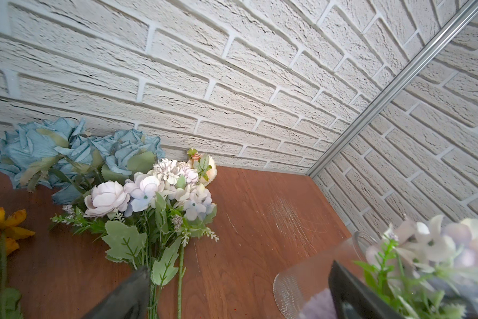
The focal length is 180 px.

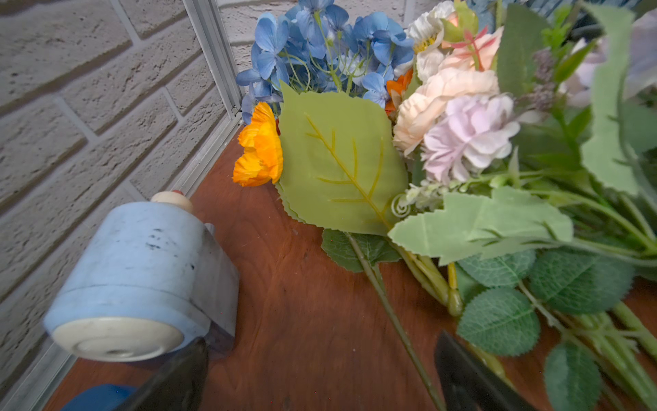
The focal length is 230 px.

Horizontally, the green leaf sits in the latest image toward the right.
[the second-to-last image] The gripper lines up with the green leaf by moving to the left.
